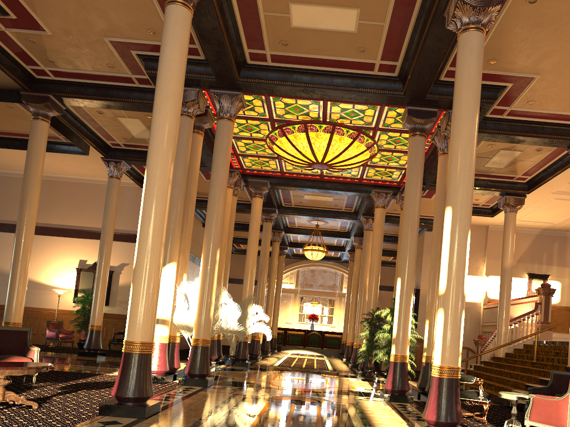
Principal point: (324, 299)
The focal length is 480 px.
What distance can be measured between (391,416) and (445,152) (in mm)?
6107

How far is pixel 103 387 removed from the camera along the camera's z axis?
322 inches

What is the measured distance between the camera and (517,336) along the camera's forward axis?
14.8 metres

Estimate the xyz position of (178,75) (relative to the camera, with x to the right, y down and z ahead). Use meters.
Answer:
(-1.93, -2.93, 6.32)

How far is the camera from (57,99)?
35.0ft

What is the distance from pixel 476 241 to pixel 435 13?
14.6m

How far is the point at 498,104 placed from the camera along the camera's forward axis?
9.98 meters

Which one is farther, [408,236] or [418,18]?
[408,236]

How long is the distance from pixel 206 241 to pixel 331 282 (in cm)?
2213

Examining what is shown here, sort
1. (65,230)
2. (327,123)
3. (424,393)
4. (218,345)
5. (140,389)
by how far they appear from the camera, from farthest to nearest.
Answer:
(65,230)
(218,345)
(327,123)
(424,393)
(140,389)

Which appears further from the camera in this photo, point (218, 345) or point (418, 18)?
point (218, 345)

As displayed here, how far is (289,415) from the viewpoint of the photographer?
6961 millimetres

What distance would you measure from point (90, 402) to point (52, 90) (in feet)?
25.0

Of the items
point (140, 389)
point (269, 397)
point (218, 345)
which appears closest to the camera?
point (140, 389)

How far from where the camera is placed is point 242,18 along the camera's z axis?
7881mm

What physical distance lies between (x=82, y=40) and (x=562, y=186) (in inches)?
524

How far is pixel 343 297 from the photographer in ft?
103

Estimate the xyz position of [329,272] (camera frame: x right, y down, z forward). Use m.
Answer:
(0.41, -1.76, 31.57)

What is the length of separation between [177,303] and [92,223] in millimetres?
10166

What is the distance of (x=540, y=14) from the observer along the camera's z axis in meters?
7.23

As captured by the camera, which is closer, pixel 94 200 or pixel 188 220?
pixel 188 220

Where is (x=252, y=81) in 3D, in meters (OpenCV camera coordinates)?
(-1.41, -4.21, 9.33)

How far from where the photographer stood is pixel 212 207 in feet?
31.5
